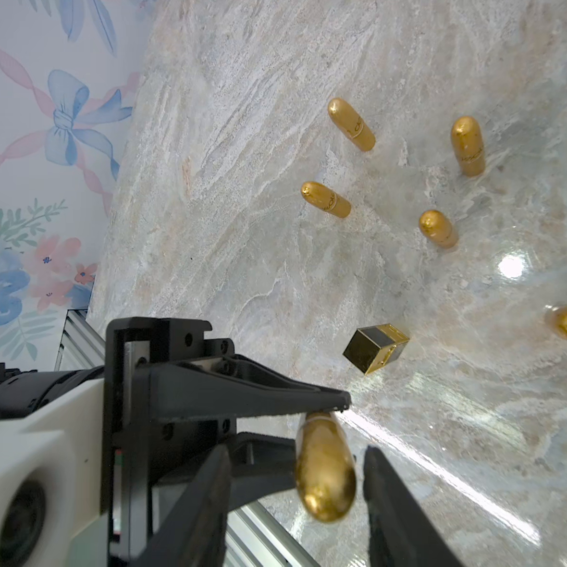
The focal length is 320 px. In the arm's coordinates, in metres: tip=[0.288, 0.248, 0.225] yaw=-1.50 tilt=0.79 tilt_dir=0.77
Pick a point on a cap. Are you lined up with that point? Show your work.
Cap: pixel (324, 474)
Where the gripper would land, going straight down: (439, 370)
Error right in the image: about 0.005 m (measured parallel to the ground, though from here the point appears left of the landing spot)
Error up in the image: about -0.003 m
Image right, in the arm's axes = (cos(yaw), sin(yaw)) = (cos(-1.50), sin(-1.50)) = (0.071, -0.997)
Image up, in the arm's axes = (-sin(yaw), cos(yaw)) = (0.997, 0.071)
Move = error right * image right + error up * image up = 0.005 * (0.071, -0.997) + (-0.003) * (0.997, 0.071) = (-0.003, -0.005) m
Target = tip + move = (0.288, 0.248) + (-0.003, -0.005) = (0.285, 0.243) m
Distance to move = sqrt((-0.003)^2 + (-0.005)^2) = 0.006 m
Lined up (within 0.02 m)? 0.006 < 0.02, so yes
